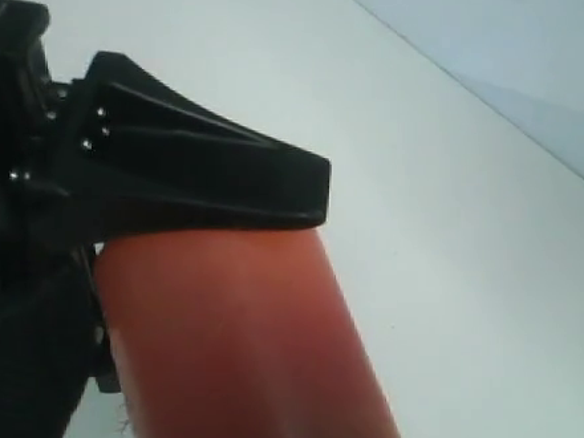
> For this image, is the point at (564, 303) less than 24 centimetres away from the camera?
Yes
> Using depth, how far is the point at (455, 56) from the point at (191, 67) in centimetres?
22.5
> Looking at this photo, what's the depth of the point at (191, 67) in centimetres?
56.2
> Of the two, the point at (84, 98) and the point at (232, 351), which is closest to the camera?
point at (232, 351)
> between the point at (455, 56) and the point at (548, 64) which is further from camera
point at (455, 56)
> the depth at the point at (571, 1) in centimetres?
39.8
